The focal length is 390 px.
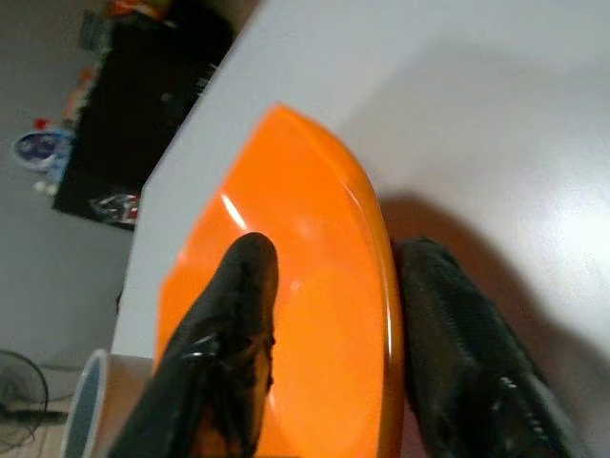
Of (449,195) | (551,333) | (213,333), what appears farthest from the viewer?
(449,195)

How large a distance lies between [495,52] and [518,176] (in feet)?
0.181

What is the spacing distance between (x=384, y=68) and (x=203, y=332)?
18.9 centimetres

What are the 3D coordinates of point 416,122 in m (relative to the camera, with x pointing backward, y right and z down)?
(-0.179, 0.051, -0.046)

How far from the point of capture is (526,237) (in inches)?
4.83

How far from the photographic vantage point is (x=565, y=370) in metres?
0.103

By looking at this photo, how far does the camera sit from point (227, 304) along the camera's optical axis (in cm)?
7.1

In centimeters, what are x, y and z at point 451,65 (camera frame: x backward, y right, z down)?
(-17.0, 6.4, -6.9)

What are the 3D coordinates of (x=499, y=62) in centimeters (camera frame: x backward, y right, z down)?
(-14.8, 7.4, -6.1)

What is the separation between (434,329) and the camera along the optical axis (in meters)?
0.068

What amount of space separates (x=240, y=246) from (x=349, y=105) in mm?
165

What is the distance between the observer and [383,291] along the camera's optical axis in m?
0.083

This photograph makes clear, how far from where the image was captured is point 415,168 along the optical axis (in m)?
0.172

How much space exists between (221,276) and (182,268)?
0.180 m

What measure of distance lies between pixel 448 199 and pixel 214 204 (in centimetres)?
14.5

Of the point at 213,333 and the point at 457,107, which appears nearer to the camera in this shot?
the point at 213,333

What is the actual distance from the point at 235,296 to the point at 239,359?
12mm

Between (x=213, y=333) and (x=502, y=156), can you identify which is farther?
(x=502, y=156)

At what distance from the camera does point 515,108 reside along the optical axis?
0.451 feet

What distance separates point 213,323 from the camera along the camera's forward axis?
0.067 meters

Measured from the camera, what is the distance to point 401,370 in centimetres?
7.4

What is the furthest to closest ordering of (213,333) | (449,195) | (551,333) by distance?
(449,195), (551,333), (213,333)
